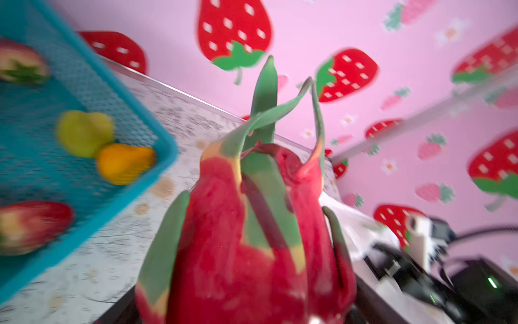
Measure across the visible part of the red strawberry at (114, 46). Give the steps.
True span ≈ 6.7 cm
Opposite edges: (109, 59), (121, 33)
Apparent span = sqrt((121 - 109)^2 + (59 - 33)^2) = 29 px
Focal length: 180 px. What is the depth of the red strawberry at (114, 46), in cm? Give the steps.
Depth = focal length * true span / apparent span = 180 * 6.7 / 29 = 41.6 cm
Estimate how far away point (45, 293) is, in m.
0.237
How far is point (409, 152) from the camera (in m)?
0.694
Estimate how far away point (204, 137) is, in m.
0.481
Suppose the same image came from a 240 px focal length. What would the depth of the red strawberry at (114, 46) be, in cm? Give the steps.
Depth = focal length * true span / apparent span = 240 * 6.7 / 29 = 55.4 cm
